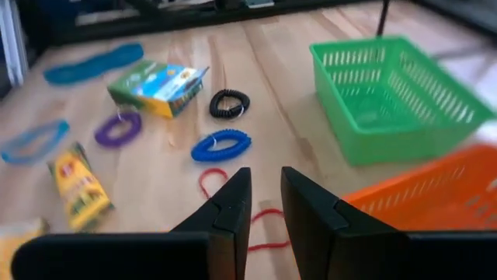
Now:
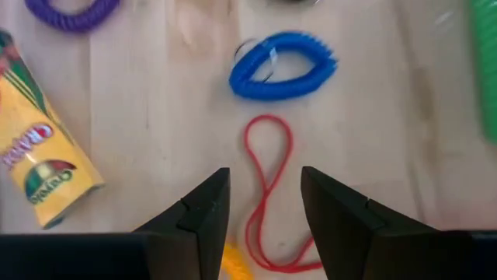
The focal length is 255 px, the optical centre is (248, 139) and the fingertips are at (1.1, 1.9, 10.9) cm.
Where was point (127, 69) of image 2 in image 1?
[138, 159]
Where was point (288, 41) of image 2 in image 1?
[223, 134]
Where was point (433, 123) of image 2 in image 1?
[315, 161]
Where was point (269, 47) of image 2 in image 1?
[213, 138]
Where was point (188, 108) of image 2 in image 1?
[168, 172]
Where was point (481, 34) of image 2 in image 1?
[331, 120]
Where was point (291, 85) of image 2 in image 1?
[227, 151]
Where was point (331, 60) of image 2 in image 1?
[248, 137]
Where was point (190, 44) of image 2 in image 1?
[173, 145]
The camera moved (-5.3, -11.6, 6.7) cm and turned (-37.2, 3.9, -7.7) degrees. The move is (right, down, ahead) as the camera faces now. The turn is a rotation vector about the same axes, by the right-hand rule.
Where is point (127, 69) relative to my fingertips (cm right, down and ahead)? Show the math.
Same point in image 1: (138, 159)
Lens distortion: small
With the camera's turn undone = (138, 159) rotated by (37.2, -3.9, 7.7) degrees = (101, -50)
Disparity in y = -50 - 69 = -119 px
Pixels from centre = -50 - 139 = -189 px
Depth = (focal length * move down - pixels from centre * move ahead) / disparity = (255 * (-11.6) - (-189) * 6.7) / (-119) = (-2958 - (-1266.3)) / (-119) = -1691.7 / (-119) = 14.2 cm
Right of the camera = (x - centre x) * depth / focal length = (127 - 248) * 14.2 / 255 = -6.7 cm
Down from the camera = (y - centre y) * depth / focal length = (69 - 139) * 14.2 / 255 = -3.9 cm
Offset = (right, down, depth) - fingertips = (-6.7, -3.9, 14.2) - (1.1, 1.9, 10.9) = (-7.8, -5.8, 3.3) cm
Between the fingers? no
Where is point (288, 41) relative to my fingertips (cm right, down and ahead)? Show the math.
Same point in image 1: (223, 134)
Lens distortion: small
With the camera's turn undone = (223, 134) rotated by (37.2, -3.9, 7.7) degrees = (210, -70)
Disparity in y = -70 - 41 = -111 px
Pixels from centre = -70 - 139 = -209 px
Depth = (focal length * move down - pixels from centre * move ahead) / disparity = (255 * (-11.6) - (-209) * 6.7) / (-111) = (-2958 - (-1400.3)) / (-111) = -1557.7 / (-111) = 14.0 cm
Right of the camera = (x - centre x) * depth / focal length = (288 - 248) * 14.0 / 255 = 2.2 cm
Down from the camera = (y - centre y) * depth / focal length = (41 - 139) * 14.0 / 255 = -5.4 cm
Offset = (right, down, depth) - fingertips = (2.2, -5.4, 14.0) - (1.1, 1.9, 10.9) = (1.1, -7.3, 3.1) cm
Between the fingers? no
